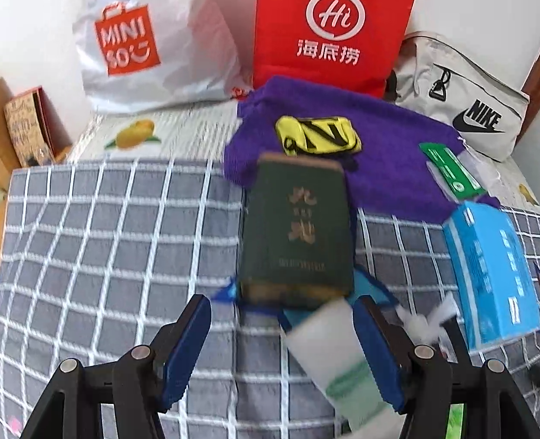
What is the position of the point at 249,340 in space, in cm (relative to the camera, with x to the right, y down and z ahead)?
(-1.7, 9.5, 19.5)

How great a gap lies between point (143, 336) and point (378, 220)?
0.26m

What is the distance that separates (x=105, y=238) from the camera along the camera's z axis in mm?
232

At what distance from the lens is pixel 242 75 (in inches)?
15.65

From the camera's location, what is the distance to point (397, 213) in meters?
0.28

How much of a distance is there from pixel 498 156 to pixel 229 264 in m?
0.57

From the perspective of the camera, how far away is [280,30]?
1.054 ft

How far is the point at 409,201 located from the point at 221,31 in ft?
1.10

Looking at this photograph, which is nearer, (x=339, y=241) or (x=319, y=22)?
(x=339, y=241)

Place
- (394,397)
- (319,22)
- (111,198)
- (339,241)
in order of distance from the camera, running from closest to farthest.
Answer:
(394,397), (339,241), (111,198), (319,22)

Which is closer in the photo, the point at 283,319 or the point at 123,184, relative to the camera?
the point at 283,319

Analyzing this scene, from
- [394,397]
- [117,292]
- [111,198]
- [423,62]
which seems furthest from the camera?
[423,62]

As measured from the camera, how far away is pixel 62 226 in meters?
0.23

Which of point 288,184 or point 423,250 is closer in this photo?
point 288,184

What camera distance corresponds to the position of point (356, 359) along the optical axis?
0.15 metres

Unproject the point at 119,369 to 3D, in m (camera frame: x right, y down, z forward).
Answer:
(-0.045, 0.044, 0.061)

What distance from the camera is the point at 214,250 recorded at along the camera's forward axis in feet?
0.78

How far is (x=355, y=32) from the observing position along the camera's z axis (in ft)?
1.01

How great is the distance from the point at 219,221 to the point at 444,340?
0.25m

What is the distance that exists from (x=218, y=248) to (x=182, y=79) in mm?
241

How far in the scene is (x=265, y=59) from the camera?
0.37m

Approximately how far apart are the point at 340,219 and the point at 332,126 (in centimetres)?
18.4

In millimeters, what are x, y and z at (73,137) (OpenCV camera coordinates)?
(-544, -233, 563)
